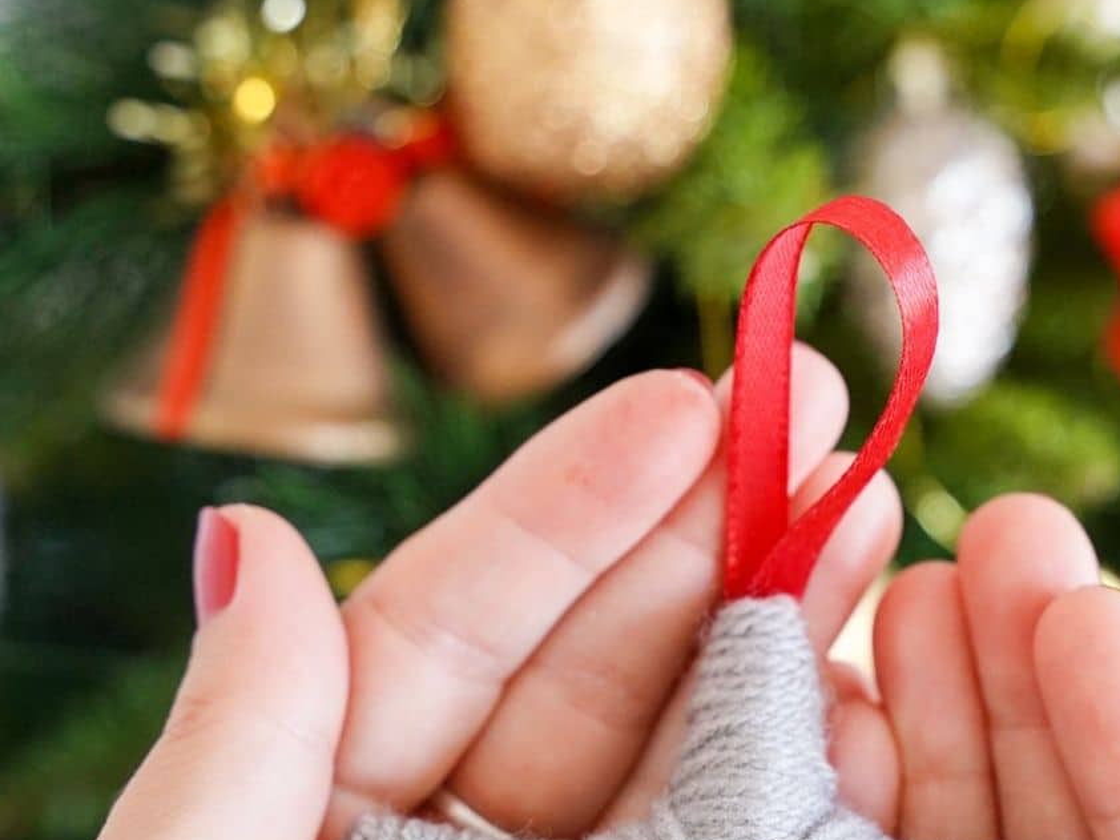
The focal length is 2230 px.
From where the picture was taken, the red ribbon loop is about 259mm away.
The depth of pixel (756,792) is 249mm.
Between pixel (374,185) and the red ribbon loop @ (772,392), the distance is 80mm.
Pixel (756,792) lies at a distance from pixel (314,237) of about 109mm.
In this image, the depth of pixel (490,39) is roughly 293mm.
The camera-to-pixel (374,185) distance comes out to 306mm.
